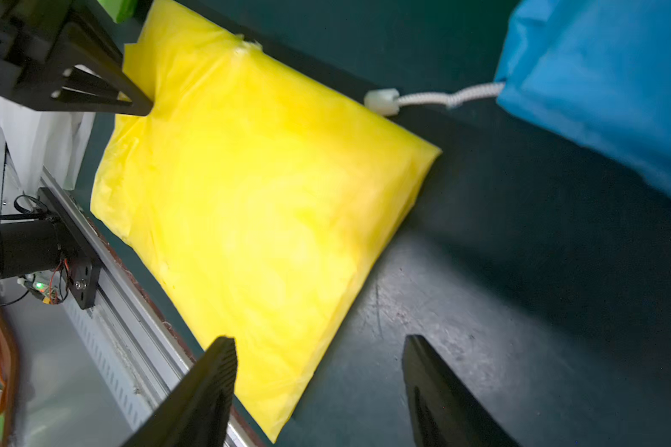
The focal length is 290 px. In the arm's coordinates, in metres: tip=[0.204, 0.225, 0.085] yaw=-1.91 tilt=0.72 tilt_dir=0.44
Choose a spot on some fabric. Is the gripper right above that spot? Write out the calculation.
Fabric: at (255, 188)
Going straight down, the gripper lands at: (380, 296)
Offset right in the picture ≈ -0.064 m
Offset up in the picture ≈ 0.056 m
Picture right, in the arm's axes = (cos(yaw), sin(yaw)) = (cos(-1.91), sin(-1.91)) = (-0.333, -0.943)
Picture up, in the arm's axes = (-sin(yaw), cos(yaw)) = (0.943, -0.333)
Move = offset right × picture right + offset up × picture up = -0.064 × (-0.333, -0.943) + 0.056 × (0.943, -0.333) = (0.074, 0.042) m
Target = tip + move = (0.204, 0.225) + (0.074, 0.042) = (0.278, 0.267) m
Length of the move = √(0.074² + 0.042²) = 0.085 m
Lined up (within 0.02 m)? 0.085 ≥ 0.02, so no
